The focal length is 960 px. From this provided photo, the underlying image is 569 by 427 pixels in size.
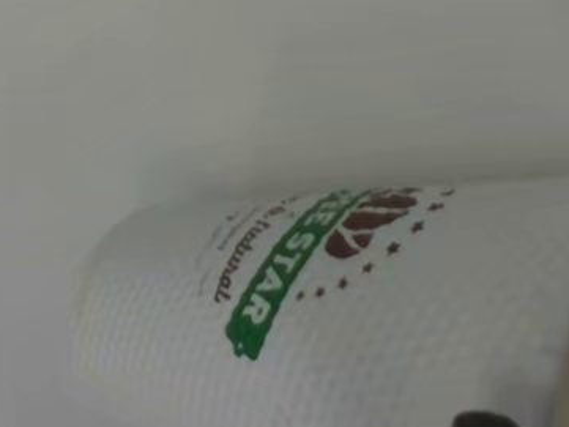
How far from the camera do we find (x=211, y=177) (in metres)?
0.284

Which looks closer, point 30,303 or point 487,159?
point 487,159

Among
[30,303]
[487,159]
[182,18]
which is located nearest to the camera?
[487,159]

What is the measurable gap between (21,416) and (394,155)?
176mm

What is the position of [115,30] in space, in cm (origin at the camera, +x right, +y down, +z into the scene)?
(-5.1, -5.5, 29.7)

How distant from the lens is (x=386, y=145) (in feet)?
0.841

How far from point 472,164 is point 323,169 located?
0.042 meters

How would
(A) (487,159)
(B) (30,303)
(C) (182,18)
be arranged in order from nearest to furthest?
(A) (487,159), (C) (182,18), (B) (30,303)

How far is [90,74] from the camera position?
30.3cm

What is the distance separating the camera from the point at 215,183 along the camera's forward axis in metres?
0.284

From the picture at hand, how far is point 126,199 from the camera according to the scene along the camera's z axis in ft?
0.985

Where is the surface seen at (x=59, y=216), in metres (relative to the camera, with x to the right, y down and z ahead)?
(-0.073, 0.001, 0.315)

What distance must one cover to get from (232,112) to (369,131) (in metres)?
0.043

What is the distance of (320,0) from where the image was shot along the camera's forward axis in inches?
10.32

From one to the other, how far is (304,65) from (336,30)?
0.013 m

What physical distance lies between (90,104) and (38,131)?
0.023 metres

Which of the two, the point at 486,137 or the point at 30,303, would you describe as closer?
the point at 486,137

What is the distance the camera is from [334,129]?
10.37 inches

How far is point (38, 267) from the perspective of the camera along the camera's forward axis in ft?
1.059

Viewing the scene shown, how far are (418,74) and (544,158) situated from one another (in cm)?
3.9

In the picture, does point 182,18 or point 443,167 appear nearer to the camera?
point 443,167

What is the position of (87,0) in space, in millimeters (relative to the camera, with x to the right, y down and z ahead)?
(-60, -65, 301)

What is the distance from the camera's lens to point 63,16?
12.04 inches
